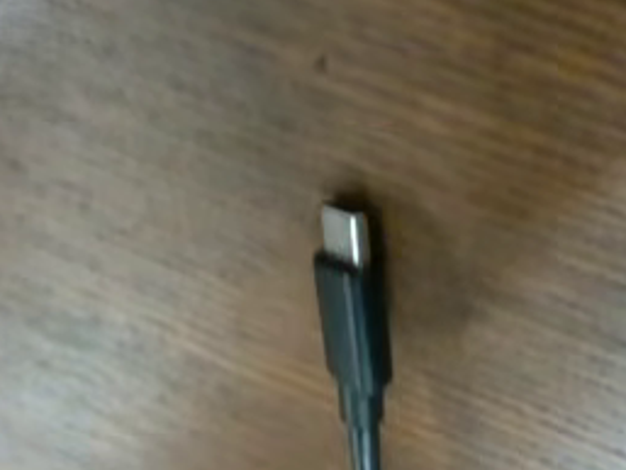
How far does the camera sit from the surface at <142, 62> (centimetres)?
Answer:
It's about 10.7 cm away.
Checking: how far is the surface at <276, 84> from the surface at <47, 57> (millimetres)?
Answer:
That's roughly 35 mm.
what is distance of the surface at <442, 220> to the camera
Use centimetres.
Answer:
I'd estimate 10.0 cm.
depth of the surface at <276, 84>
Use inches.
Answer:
Estimated at 3.9 in.
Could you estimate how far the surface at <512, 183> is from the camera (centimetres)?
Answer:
9.4 cm, roughly.
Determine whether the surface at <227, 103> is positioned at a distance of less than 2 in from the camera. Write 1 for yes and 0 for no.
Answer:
0
